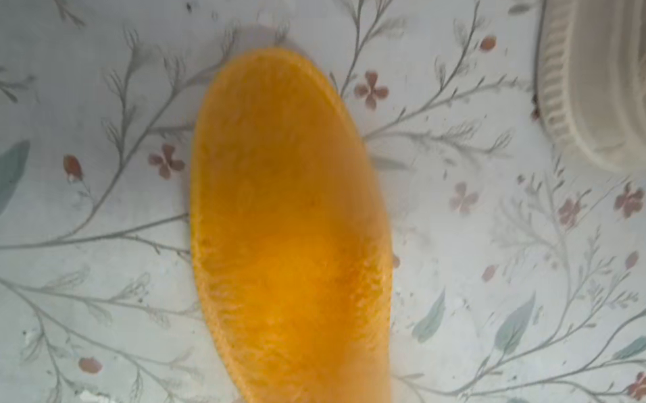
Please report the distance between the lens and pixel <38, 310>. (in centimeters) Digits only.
16.5

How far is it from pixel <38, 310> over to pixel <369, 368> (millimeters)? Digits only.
126

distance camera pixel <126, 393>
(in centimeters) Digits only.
17.3

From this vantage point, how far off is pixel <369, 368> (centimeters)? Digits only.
18.2

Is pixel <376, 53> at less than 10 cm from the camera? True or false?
False.

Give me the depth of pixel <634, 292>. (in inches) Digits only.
8.6

